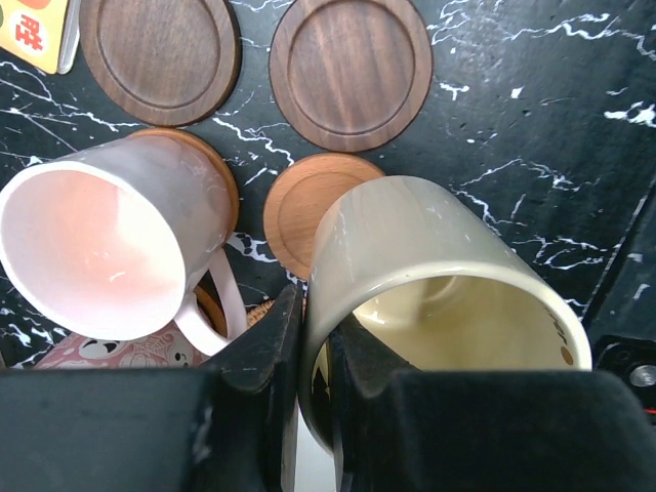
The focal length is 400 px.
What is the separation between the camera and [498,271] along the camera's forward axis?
0.318 feet

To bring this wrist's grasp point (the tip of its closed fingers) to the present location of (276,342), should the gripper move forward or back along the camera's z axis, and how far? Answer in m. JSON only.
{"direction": "back", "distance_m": 0.056}

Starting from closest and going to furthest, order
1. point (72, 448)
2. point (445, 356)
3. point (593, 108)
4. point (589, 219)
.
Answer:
point (72, 448) < point (445, 356) < point (593, 108) < point (589, 219)

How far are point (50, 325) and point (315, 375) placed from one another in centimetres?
28.9

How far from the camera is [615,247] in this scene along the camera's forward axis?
0.257 meters

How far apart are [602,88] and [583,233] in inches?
3.42

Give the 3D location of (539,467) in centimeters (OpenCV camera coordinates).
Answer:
(1.6, 1.6, 2.9)

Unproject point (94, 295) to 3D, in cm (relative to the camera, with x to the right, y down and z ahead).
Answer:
(-11.9, 2.5, 21.0)

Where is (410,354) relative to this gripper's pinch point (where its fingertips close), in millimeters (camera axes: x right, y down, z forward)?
(41, 26, 24)

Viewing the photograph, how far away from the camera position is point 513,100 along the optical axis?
0.739 feet

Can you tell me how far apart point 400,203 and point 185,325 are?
0.123 m

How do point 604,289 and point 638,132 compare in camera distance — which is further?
point 604,289

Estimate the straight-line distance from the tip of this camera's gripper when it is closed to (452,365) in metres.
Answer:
0.063

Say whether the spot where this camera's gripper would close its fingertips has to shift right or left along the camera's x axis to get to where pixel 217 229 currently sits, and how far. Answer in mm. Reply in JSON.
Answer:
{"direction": "left", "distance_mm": 54}

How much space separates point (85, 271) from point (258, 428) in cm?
20.1

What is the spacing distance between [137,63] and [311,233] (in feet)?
0.461

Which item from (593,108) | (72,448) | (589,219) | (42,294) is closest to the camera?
(72,448)

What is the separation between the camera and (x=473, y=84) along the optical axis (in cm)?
22.3

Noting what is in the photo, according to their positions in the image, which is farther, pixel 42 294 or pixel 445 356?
pixel 42 294

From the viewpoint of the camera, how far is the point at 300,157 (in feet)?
0.812

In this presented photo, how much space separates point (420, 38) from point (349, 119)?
0.055 meters

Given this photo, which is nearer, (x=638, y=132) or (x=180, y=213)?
(x=180, y=213)

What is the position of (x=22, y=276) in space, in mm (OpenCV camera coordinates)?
(-140, 13, 187)

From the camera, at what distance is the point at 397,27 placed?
209 millimetres

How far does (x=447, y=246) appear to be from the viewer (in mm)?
107

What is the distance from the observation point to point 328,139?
0.235 m

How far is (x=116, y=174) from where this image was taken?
16.1cm
